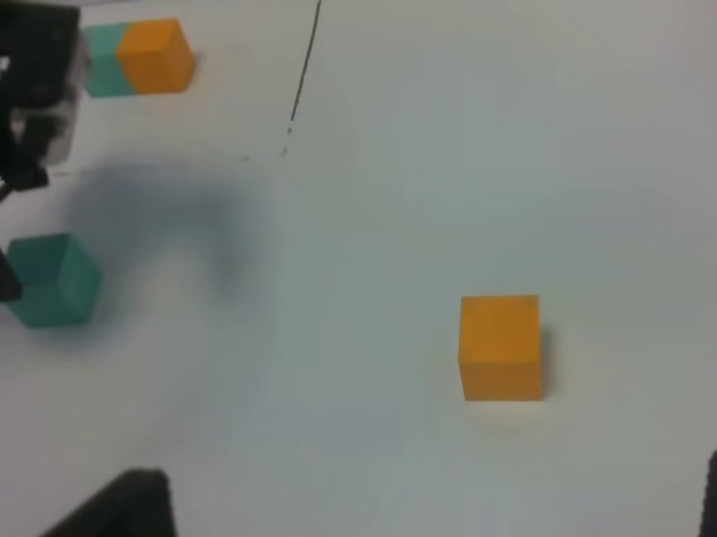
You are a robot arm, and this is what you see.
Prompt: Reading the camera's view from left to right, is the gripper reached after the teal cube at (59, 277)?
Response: yes

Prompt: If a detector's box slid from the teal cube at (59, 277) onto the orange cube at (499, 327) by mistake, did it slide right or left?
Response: right

